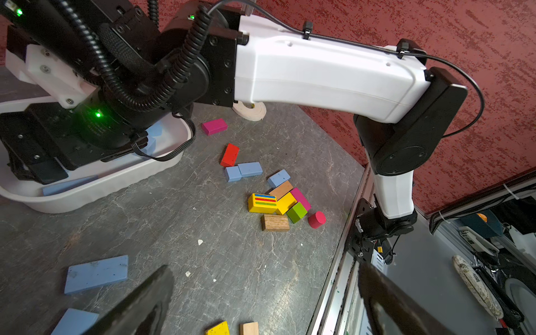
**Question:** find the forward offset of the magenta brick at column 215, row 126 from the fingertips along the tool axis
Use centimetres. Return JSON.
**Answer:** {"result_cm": 40.7}

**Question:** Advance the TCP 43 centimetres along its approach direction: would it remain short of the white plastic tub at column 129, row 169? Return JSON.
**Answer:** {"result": false}

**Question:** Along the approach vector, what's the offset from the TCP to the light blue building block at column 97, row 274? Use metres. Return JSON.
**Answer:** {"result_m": 0.095}

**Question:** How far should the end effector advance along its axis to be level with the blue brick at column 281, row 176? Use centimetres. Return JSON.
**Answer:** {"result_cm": 35.6}

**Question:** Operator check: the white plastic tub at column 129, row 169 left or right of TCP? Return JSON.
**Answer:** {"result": "left"}

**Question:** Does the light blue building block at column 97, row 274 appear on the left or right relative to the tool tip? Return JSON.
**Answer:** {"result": "left"}

